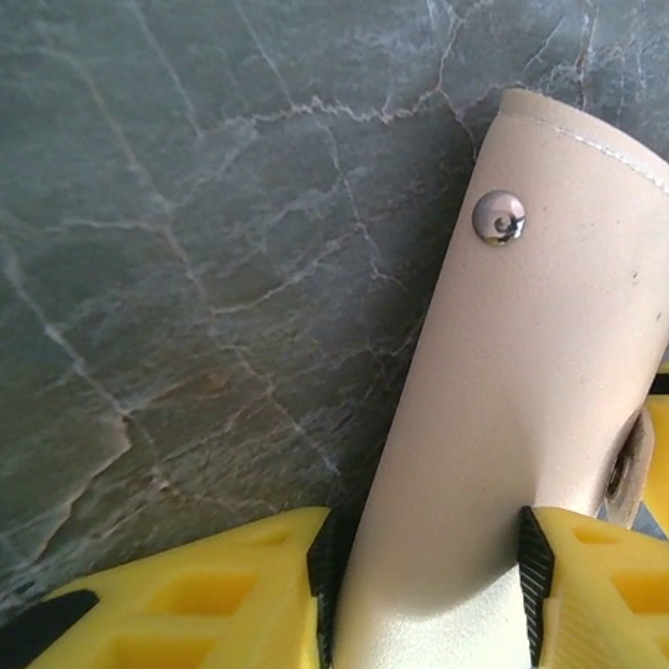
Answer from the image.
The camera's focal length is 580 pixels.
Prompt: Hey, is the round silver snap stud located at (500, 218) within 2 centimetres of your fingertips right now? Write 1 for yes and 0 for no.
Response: 0

